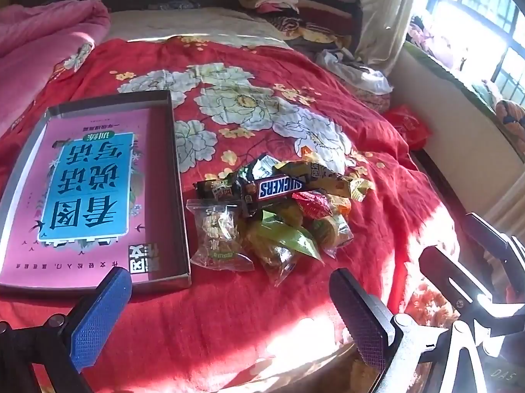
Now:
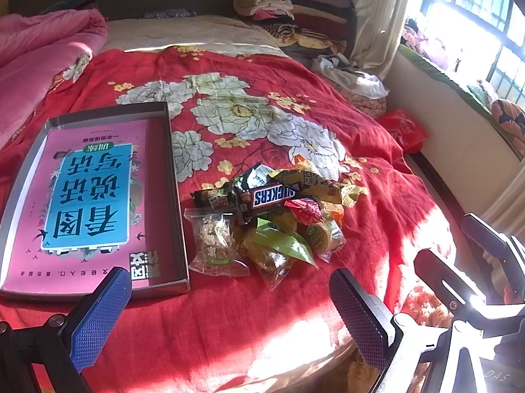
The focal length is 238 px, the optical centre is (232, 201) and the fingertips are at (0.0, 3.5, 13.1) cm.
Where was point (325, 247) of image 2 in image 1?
[332, 242]
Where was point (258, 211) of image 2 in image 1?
[264, 204]
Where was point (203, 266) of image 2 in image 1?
[206, 260]
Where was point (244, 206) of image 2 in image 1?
[249, 198]
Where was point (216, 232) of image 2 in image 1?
[220, 225]
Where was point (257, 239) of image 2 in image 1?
[262, 233]
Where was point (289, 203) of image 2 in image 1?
[296, 196]
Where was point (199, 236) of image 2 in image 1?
[201, 228]
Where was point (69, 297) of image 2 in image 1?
[65, 291]
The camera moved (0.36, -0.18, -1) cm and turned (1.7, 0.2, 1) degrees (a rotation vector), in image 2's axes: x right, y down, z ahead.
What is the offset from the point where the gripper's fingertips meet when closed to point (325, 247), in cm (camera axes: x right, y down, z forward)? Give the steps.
Match in image 1: (332, 242)
Lens distortion: small
With the camera's turn undone = (332, 242) rotated by (-1.7, -0.2, -1) degrees = (332, 247)
Parallax in x = 332 - 325 = 7 px, too small to triangulate
Depth: about 23.9 cm
Right of the camera: about 10.0 cm
Down from the camera: about 5.0 cm
From the fingertips = (right, down, depth) - fingertips = (10.0, 5.0, 23.9) - (0.0, 3.5, 13.1) = (10.0, 1.5, 10.8) cm
Would the fingertips close on that exact spot? no
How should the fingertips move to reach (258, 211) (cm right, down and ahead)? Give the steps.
Match in image 1: (264, 204)
Lens distortion: small
With the camera's turn undone = (264, 204) rotated by (-1.7, -0.2, -1) degrees = (263, 211)
Parallax in x = 263 - 258 = 5 px, too small to triangulate
Depth: about 24.5 cm
Right of the camera = (x - centre x) * depth / focal length = (258 - 232) * 24.5 / 238 = 2.7 cm
Down from the camera = (y - centre y) * depth / focal length = (211 - 201) * 24.5 / 238 = 1.0 cm
From the fingertips = (right, down, depth) - fingertips = (2.7, 1.0, 24.5) - (0.0, 3.5, 13.1) = (2.7, -2.5, 11.4) cm
Would the fingertips close on that exact spot? no
